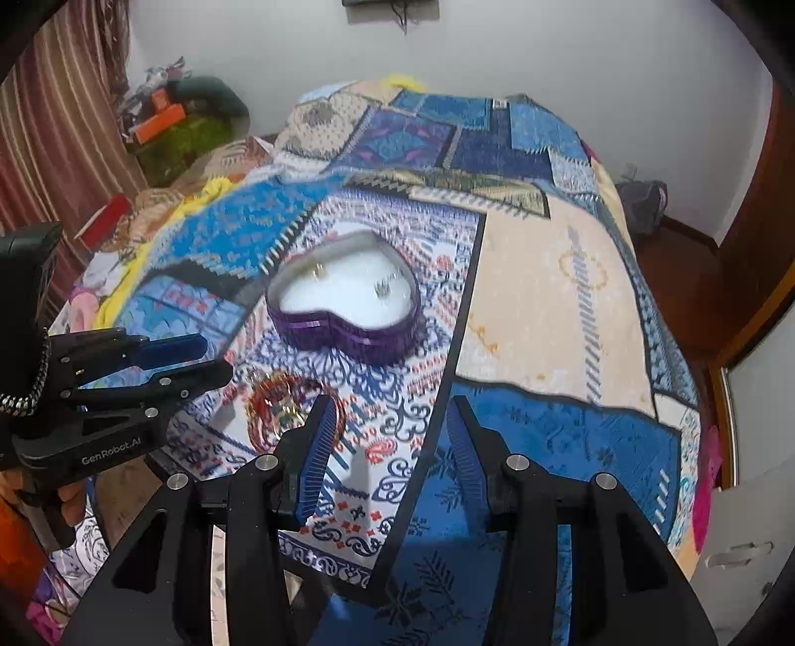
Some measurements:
Splitting the photo down the middle, which half would be wrong to throw away if the bedcover at [537, 308] is needed, right or left?
=> right
When the bedcover at [537, 308] is dragged toward the photo's centre, which side of it leads, right or left?
=> left
